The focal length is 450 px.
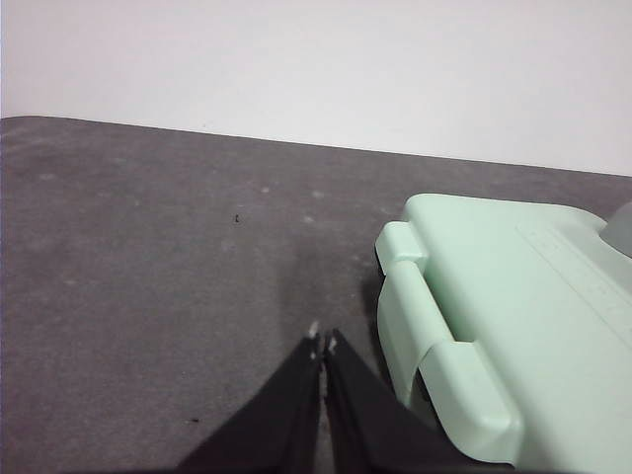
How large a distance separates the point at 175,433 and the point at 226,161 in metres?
0.417

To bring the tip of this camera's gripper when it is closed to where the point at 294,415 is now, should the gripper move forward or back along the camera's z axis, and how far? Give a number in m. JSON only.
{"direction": "back", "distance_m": 0.044}

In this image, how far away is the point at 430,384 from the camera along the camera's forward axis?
0.211 metres

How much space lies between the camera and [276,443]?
0.235ft

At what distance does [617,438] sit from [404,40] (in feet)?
2.002

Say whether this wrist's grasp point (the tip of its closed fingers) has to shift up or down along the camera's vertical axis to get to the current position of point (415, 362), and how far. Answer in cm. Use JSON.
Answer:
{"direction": "down", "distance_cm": 3.4}

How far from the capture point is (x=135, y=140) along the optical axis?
24.40 inches

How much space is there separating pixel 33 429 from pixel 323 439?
152 mm

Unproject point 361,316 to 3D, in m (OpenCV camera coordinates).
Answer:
(0.030, 0.062, 0.352)

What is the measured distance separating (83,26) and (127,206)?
0.324 m

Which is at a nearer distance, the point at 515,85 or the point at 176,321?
the point at 176,321

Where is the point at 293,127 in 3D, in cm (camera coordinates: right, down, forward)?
(-4.7, -17.3, 70.6)

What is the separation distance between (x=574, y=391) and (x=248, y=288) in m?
0.242

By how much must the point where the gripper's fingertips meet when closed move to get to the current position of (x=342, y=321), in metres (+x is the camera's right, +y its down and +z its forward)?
(0.013, 0.035, 0.219)

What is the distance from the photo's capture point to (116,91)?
65.2 centimetres

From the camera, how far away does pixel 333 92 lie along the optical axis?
2.244ft

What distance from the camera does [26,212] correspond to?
0.414 m

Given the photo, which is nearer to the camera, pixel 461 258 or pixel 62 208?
pixel 461 258

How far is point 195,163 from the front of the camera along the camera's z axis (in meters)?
0.579

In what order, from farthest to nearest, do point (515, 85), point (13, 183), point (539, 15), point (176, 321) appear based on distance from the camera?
point (515, 85), point (539, 15), point (13, 183), point (176, 321)

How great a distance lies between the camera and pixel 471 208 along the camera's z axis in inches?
13.45

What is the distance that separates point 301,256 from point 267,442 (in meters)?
0.345

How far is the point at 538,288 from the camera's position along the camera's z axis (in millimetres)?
252

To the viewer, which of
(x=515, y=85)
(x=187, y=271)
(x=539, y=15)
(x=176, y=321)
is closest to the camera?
(x=176, y=321)

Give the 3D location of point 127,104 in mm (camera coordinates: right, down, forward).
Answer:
(-287, -196, 662)

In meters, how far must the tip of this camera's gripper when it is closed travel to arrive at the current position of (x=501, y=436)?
0.101

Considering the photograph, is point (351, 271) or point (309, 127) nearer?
point (351, 271)
